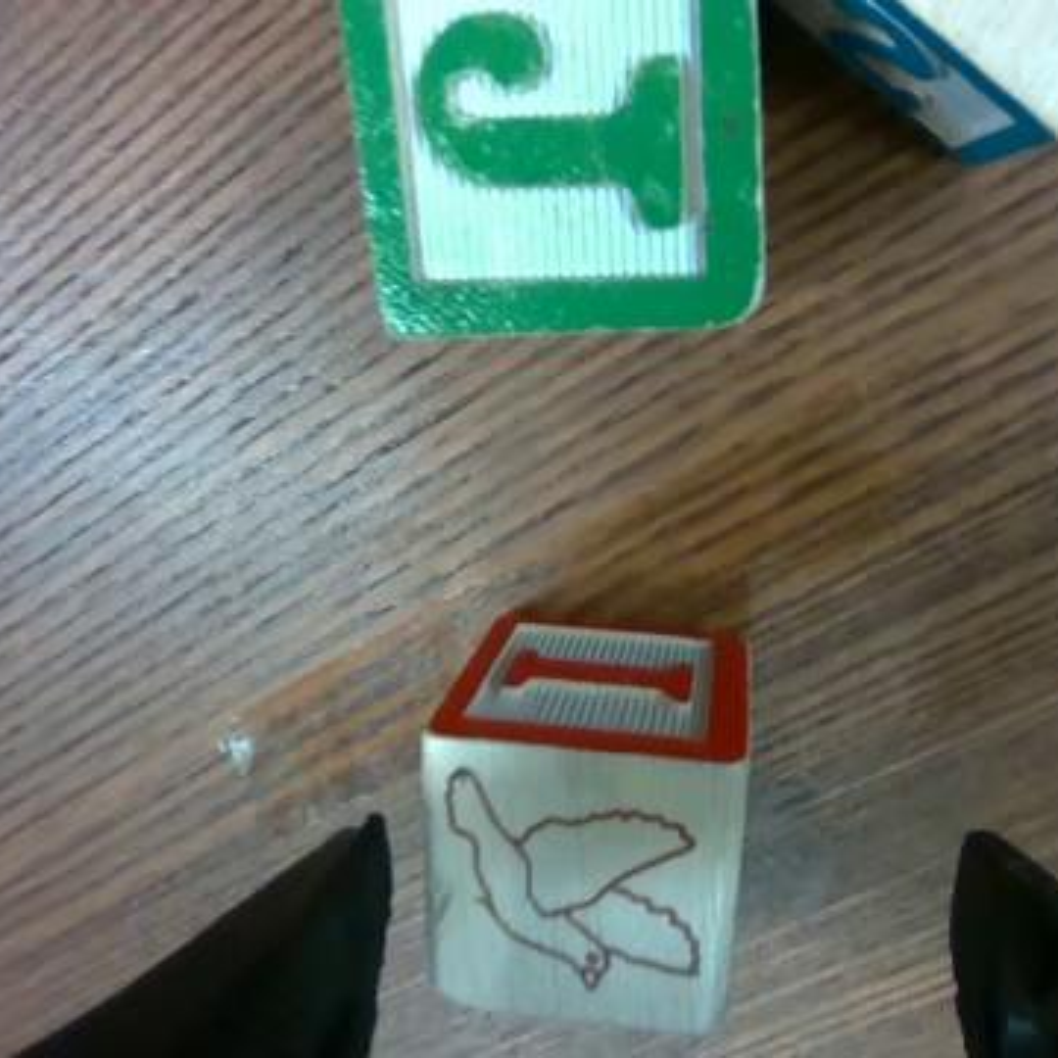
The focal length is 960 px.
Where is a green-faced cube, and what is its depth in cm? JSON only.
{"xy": [551, 113], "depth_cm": 6.9}
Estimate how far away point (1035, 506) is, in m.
0.104
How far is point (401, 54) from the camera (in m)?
0.068
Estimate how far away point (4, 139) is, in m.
0.103
